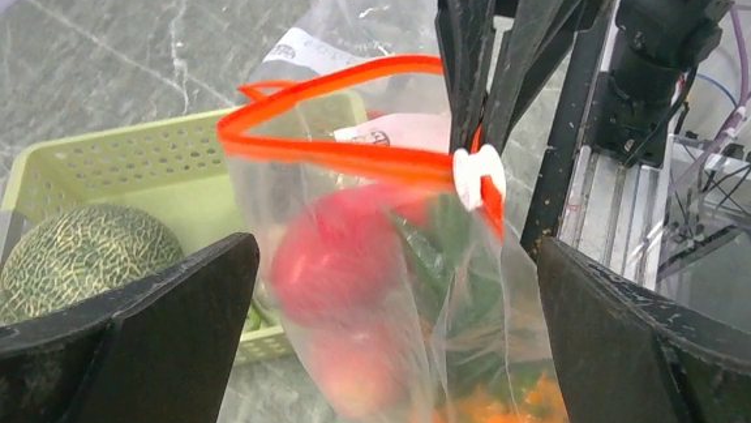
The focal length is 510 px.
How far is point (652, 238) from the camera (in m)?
0.467
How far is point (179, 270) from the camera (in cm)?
11.0
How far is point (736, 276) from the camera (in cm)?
88.3
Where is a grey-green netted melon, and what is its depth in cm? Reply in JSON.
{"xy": [88, 250], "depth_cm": 33.3}
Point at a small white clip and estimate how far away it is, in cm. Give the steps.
Location: (471, 167)
Opposite edges: (455, 182), (504, 172)
Apparent size = sqrt((504 - 455)^2 + (182 - 172)^2) = 50 px
Actual size ≈ 1.5 cm
Depth = focal length * actual size / apparent size = 510 * 1.5 / 50 = 15.3 cm
